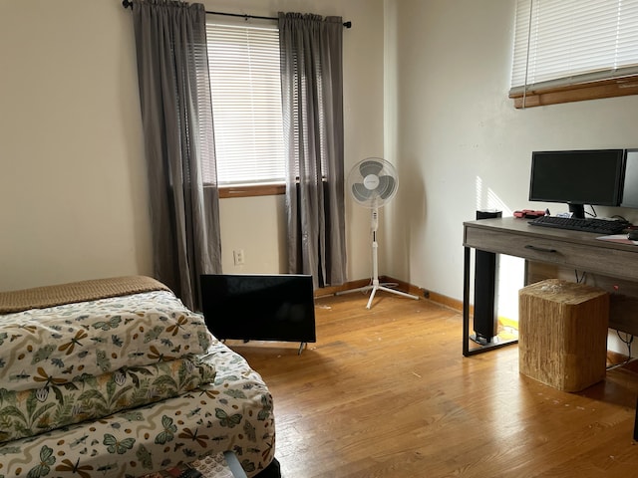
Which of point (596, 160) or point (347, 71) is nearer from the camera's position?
point (596, 160)

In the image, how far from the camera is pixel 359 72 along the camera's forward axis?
4035 mm

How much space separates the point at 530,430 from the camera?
2.12m

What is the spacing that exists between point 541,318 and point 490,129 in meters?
1.37

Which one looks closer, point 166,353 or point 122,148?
point 166,353

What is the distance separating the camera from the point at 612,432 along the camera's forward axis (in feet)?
6.84

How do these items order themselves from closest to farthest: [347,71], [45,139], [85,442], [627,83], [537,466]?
[85,442], [537,466], [627,83], [45,139], [347,71]

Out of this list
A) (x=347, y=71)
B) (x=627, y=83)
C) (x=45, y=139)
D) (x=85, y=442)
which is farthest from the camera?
(x=347, y=71)

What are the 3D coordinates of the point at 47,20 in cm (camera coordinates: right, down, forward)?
(-163, -131, 297)

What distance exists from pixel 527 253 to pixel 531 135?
0.94 metres

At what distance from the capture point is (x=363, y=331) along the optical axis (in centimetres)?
334

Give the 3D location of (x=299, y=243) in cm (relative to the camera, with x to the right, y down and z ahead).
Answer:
(-15, 4, 388)

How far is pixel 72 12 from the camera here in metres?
3.03

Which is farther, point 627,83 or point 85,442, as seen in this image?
point 627,83

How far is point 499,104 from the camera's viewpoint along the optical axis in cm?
319

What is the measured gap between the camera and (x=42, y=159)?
3.05 metres

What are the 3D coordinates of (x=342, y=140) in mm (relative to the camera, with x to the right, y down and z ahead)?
(186, -781, 3938)

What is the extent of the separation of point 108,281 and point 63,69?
1381mm

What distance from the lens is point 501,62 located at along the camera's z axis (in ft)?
10.3

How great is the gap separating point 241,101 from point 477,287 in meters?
2.10

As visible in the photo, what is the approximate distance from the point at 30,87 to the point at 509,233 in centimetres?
288

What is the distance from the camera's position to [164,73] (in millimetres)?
3201

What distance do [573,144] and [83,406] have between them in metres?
2.70
